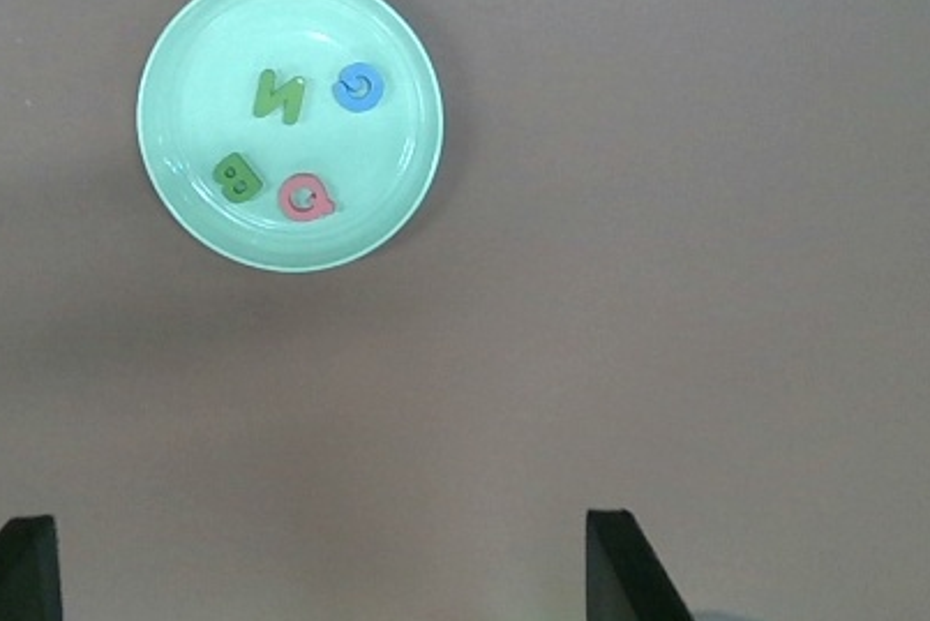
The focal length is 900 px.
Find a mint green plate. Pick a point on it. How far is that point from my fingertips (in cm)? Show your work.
Where the fingertips would meet: pixel (322, 529), depth ≈ 16.4 cm
Mint green plate: pixel (291, 102), depth ≈ 59.4 cm
Forward = object depth - fingertip depth = 59.4 - 16.4 = 43.0 cm
Right of the fingertips ≈ -4.9 cm
Down from the fingertips ≈ -12.7 cm
Straight-line distance = sqrt(forward^2 + right^2 + down^2) = sqrt(43.0^2 + (-4.9)^2 + (-12.7)^2) = 45.1 cm
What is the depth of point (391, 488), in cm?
66.2
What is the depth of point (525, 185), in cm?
60.7
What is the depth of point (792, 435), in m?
0.64
